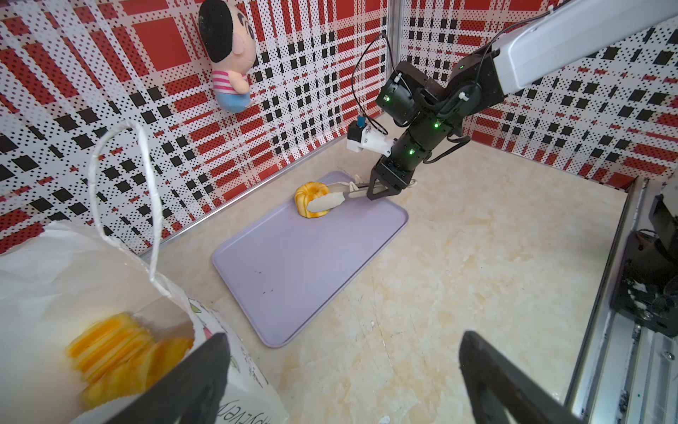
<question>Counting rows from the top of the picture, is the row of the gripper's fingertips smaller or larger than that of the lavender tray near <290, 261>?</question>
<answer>Larger</answer>
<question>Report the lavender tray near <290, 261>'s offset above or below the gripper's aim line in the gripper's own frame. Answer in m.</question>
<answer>Down 0.22 m</answer>
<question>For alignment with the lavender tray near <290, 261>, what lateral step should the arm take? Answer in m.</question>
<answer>Left 0.11 m</answer>
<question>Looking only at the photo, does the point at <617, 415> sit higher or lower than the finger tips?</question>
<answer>Lower</answer>
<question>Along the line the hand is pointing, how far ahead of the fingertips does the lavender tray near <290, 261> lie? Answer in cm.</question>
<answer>~33 cm</answer>
